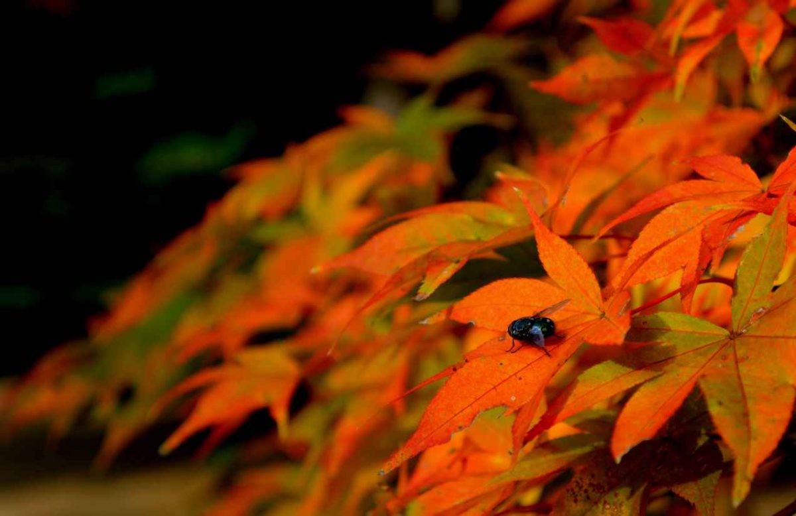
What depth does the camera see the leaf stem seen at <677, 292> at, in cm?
The camera is 22.5 centimeters from the leaf stem seen at <677, 292>.

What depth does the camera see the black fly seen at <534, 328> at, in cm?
The camera is 21.6 centimeters from the black fly seen at <534, 328>.

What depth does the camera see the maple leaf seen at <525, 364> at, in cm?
The camera is 21.2 centimeters from the maple leaf seen at <525, 364>.

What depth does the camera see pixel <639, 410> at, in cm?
The camera is 19.9 centimeters from pixel <639, 410>.

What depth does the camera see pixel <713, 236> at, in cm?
The camera is 22.3 centimeters from pixel <713, 236>.

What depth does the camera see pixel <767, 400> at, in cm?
The camera is 19.1 centimeters from pixel <767, 400>.

